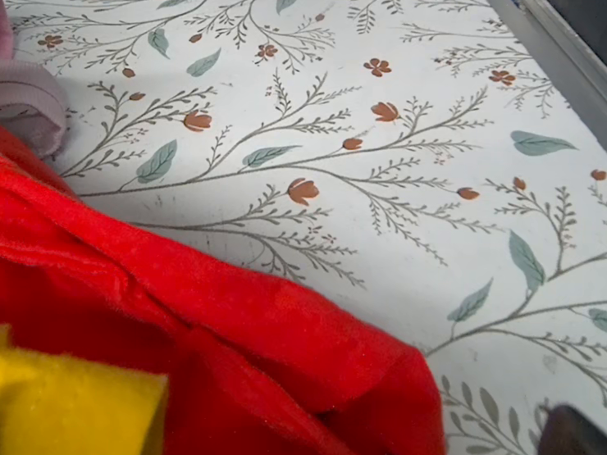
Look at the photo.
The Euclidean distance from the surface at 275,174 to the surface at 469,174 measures 9.8 centimeters.
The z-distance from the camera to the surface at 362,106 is 31.3 centimeters.
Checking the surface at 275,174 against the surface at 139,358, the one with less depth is the surface at 139,358.
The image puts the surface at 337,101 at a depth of 31.6 centimeters.
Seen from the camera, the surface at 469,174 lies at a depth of 28.5 centimeters.
